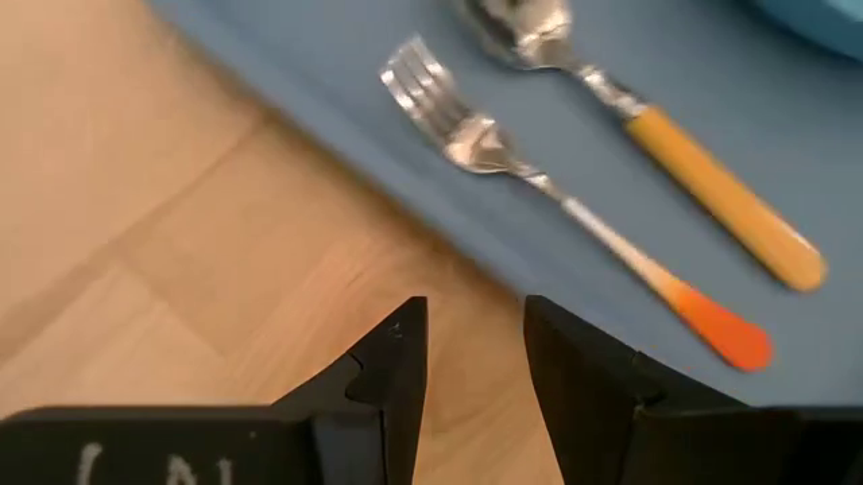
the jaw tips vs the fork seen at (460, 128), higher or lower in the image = Lower
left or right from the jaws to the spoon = Right
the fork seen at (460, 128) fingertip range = 3.0 inches
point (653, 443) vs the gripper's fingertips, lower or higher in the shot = Lower
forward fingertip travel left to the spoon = 3.3 inches
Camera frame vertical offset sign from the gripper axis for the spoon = Up
